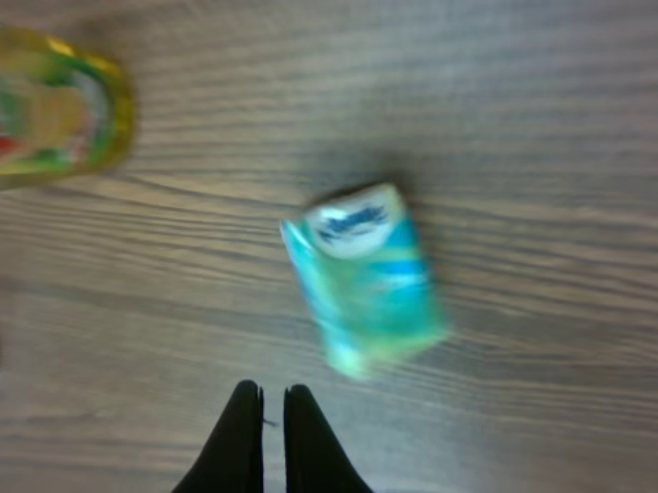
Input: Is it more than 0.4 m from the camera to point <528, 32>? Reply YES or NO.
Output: NO.
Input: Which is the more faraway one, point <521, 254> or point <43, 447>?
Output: My answer is point <43, 447>.
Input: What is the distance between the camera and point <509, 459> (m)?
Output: 0.244 m.
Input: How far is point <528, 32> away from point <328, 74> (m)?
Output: About 0.085 m.
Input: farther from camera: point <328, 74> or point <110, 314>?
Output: Point <110, 314> is the farther one.
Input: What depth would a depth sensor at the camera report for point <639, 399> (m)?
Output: Roughly 0.226 m from the viewpoint.
